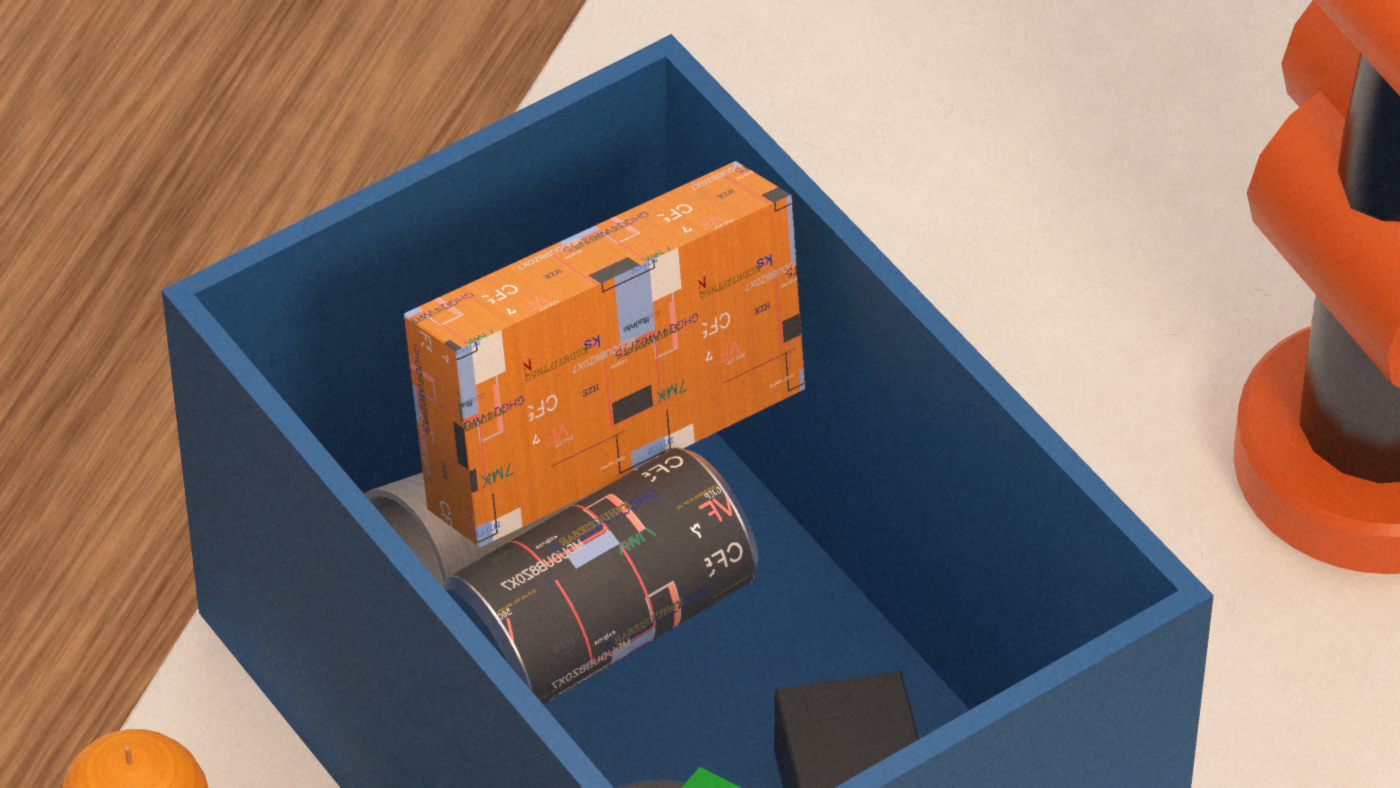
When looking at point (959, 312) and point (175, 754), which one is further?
point (959, 312)

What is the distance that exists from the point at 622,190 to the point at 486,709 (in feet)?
1.082

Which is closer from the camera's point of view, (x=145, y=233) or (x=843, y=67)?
(x=843, y=67)

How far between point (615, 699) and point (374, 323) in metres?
0.201

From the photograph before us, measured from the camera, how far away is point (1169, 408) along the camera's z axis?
2515mm

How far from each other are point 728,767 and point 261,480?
25.7 cm

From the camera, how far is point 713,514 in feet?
7.421

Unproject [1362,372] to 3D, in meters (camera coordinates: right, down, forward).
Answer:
(0.292, -0.009, 2.390)

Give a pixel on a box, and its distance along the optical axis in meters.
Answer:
(606, 352), 2.249 meters

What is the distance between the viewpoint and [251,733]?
2394 mm

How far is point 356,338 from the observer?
2.356 m

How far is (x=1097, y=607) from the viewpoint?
223.8 cm

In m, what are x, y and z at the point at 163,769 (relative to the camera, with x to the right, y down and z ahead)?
(-0.229, 0.160, 2.311)

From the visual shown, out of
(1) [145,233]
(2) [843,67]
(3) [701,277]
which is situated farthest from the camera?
(1) [145,233]

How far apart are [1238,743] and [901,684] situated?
15.8 cm

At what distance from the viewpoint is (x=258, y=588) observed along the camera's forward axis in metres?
2.344

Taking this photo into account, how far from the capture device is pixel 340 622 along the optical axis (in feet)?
7.441

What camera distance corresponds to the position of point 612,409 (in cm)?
226.5
